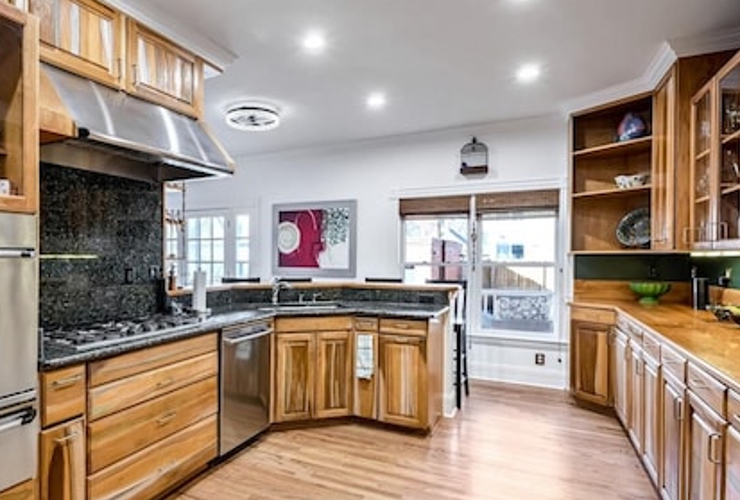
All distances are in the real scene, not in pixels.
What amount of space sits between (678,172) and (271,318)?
3177 mm

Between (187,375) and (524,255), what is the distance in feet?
13.3

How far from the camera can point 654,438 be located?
9.40 feet

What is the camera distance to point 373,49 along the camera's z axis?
11.1 ft

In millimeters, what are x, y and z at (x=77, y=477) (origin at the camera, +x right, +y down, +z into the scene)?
(-1257, 981, 1800)

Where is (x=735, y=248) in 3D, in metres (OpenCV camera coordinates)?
(2.00, 0.00, 3.04)

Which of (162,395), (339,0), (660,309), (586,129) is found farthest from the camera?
(586,129)

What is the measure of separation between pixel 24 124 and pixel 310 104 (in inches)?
122

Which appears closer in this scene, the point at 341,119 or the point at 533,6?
the point at 533,6

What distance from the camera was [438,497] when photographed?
2.66 m

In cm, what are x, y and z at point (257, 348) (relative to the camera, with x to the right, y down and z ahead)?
(-82, 70, 321)

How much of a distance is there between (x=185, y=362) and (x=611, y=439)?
3.14 m

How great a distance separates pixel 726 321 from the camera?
11.0 feet

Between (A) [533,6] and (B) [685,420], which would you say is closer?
(B) [685,420]

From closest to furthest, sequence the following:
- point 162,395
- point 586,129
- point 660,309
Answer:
point 162,395, point 660,309, point 586,129

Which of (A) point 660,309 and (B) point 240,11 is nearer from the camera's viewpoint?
(B) point 240,11

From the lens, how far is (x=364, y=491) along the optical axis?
265cm

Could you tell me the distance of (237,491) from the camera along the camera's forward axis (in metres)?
2.52

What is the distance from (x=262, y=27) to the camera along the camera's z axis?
2953 millimetres

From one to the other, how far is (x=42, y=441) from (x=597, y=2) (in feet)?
11.9

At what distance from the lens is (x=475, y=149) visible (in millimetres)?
5491

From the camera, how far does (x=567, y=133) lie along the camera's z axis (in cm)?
519

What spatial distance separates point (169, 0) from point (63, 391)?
2169 millimetres
